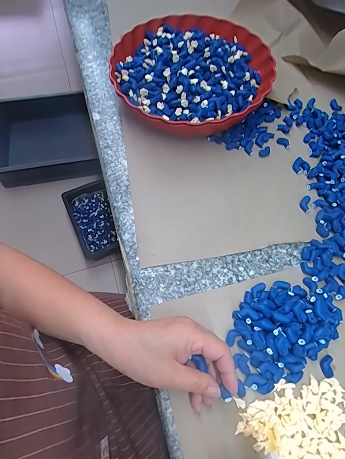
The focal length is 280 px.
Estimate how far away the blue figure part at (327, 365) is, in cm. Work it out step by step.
Edge pixels: (326, 354), (328, 378)
Real size ≈ 2.5 cm
Size in pixels = √((328 - 326)² + (378 - 354)²) = 24 px
Distance = focal length × real size / size in pixels = 280 × 2.5 / 24 = 29.2 cm
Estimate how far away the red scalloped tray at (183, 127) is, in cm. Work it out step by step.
Edge pixels: (108, 75), (275, 75)
Real size ≈ 26.1 cm
Size in pixels = 275 - 108 = 167 px
Distance = focal length × real size / size in pixels = 280 × 26.1 / 167 = 43.8 cm
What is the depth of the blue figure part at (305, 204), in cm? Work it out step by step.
Edge pixels: (306, 195), (304, 212)
Real size ≈ 2.3 cm
Size in pixels = √((306 - 304)² + (212 - 195)²) = 17 px
Distance = focal length × real size / size in pixels = 280 × 2.3 / 17 = 37.9 cm
